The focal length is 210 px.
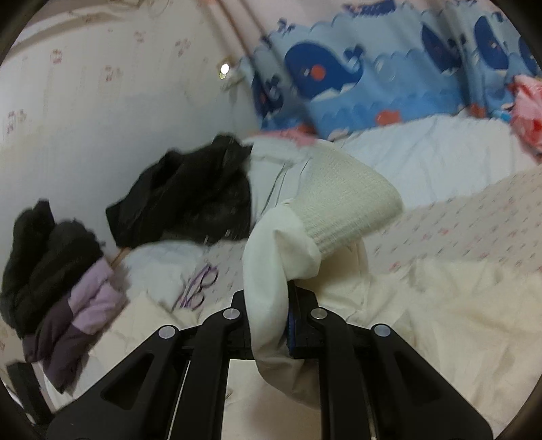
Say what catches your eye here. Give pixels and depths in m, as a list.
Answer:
- whale-print curtain [373, 68]: 0.493 m
- black garment [190, 200]: 0.470 m

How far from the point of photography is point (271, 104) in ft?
2.53

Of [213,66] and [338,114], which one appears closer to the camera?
[338,114]

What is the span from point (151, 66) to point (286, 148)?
0.80 m

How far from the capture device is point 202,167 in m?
0.43

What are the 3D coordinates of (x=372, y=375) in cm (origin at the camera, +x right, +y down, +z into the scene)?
(3.6, 5.5, 5.1)

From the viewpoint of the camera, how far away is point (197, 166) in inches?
16.72

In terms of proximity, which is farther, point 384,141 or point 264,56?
point 264,56

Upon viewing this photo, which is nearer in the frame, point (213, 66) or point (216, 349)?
point (216, 349)

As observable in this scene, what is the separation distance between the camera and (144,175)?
53.2 centimetres

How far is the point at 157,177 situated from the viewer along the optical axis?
1.660 feet

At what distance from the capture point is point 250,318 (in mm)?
75

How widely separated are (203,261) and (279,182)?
0.28 meters

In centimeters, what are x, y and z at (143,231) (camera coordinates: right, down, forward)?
(-33.2, 3.0, 47.9)

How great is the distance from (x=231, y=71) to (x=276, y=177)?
2.230 ft

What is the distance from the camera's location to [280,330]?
0.07 meters

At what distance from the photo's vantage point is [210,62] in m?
0.79

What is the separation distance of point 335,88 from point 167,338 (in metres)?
0.76
